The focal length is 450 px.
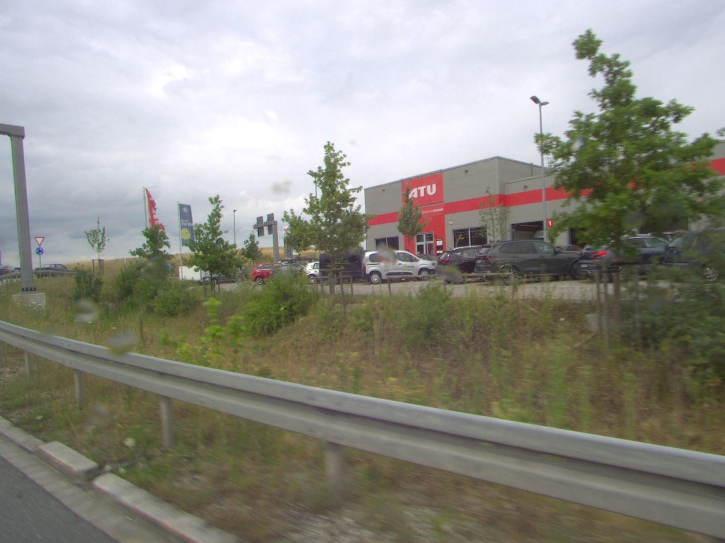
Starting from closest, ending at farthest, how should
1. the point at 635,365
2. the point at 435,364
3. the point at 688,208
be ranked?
the point at 688,208
the point at 635,365
the point at 435,364

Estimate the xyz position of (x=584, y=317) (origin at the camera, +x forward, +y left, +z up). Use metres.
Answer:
(10.02, -5.11, -1.02)

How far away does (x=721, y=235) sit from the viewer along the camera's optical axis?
7.95m

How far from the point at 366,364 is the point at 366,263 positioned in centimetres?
1317

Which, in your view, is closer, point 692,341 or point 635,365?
point 692,341

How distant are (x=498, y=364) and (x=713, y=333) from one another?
3705 mm

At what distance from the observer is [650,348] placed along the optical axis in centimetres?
852

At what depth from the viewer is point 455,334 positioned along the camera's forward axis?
11.7 meters

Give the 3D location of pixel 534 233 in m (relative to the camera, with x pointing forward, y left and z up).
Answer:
(38.45, -15.08, 3.21)

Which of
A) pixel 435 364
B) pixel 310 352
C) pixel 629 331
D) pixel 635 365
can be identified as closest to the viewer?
pixel 635 365

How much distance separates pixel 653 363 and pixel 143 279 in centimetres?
2915

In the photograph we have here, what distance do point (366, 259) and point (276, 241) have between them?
148 feet

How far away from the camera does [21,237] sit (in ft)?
63.4

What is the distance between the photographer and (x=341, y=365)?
13.0 m

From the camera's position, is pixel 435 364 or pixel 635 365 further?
pixel 435 364

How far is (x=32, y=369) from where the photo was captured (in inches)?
262

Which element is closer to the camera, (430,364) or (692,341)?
(692,341)

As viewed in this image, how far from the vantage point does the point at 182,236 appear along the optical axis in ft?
149

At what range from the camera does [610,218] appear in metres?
7.47

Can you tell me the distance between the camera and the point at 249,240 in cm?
5680

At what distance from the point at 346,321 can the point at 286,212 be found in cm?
441

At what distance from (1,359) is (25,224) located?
14.0 m

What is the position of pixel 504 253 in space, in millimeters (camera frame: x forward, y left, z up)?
(17643, -5676, 667)
